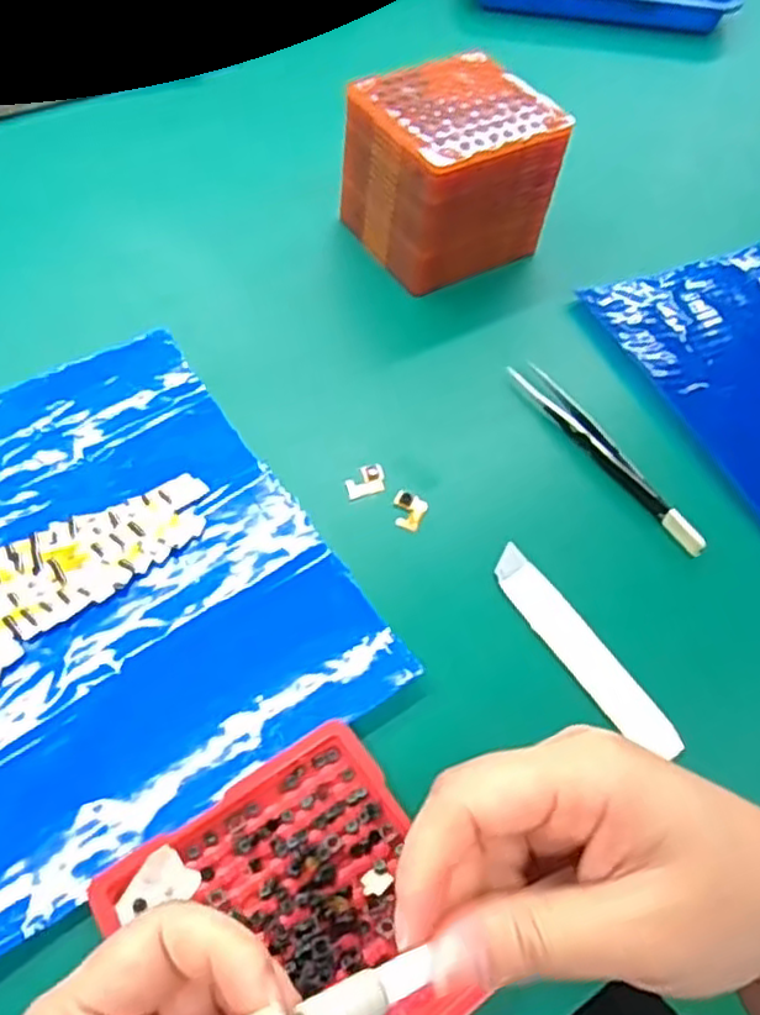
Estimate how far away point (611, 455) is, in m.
0.370
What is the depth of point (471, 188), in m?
0.399
